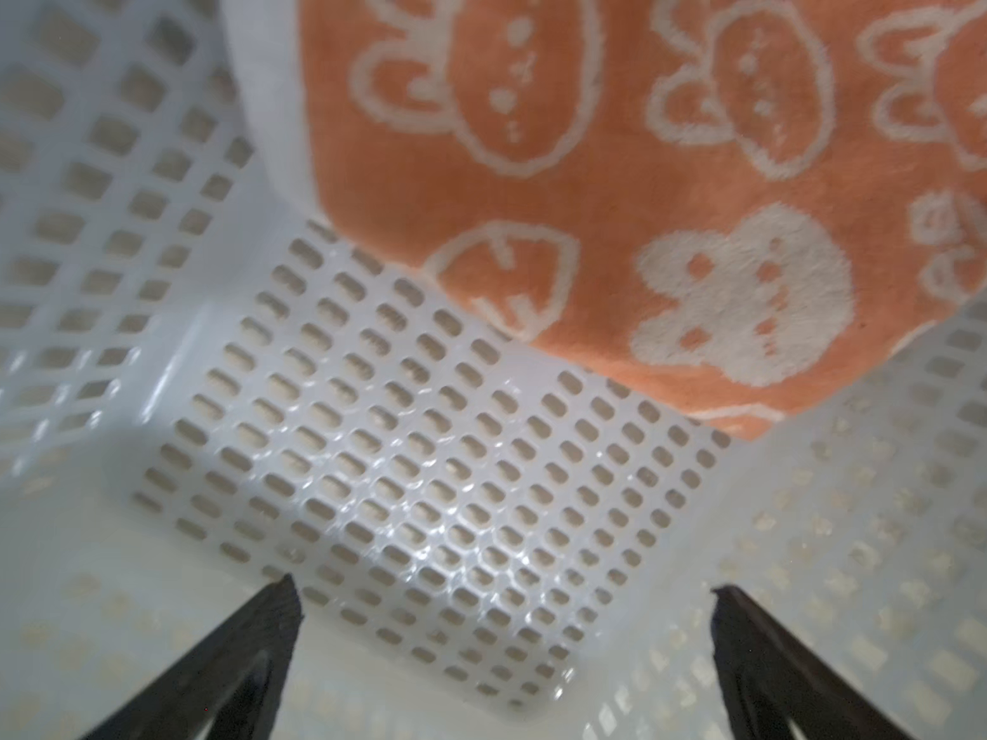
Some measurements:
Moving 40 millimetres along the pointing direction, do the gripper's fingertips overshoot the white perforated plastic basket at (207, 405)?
No
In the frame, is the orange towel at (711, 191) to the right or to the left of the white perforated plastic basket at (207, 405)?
Right
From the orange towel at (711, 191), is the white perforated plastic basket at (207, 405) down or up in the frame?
Down
